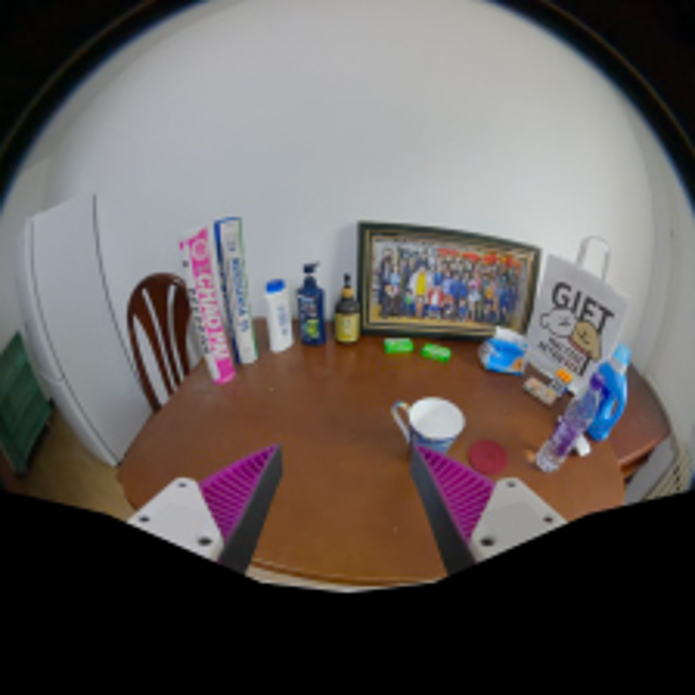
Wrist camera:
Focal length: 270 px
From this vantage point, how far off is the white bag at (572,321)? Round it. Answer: 56 cm
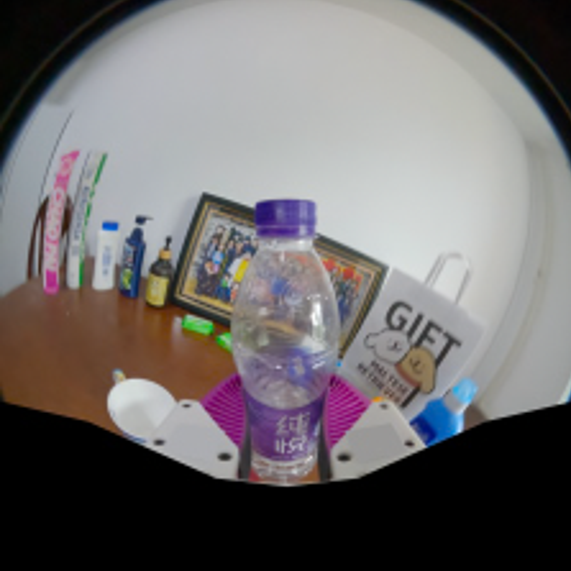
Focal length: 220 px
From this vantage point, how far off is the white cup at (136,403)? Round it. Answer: 20 cm
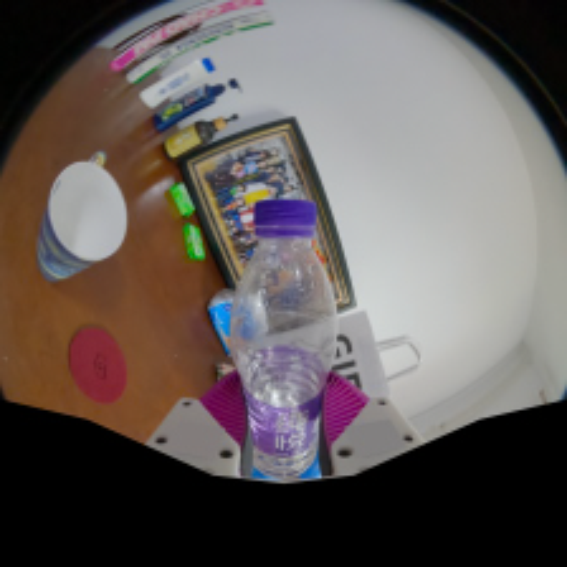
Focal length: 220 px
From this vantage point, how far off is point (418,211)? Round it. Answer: 63 cm
